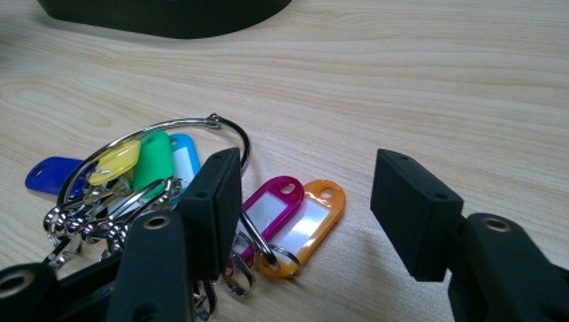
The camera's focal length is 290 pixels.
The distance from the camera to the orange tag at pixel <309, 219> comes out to 118 millimetres.
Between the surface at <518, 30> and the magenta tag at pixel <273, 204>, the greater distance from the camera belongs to the surface at <518, 30>.
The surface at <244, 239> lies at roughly 110 millimetres from the camera.
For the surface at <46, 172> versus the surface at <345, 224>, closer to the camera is the surface at <345, 224>.
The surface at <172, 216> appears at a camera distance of 68 millimetres.
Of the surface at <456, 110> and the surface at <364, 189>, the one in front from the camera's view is the surface at <364, 189>.
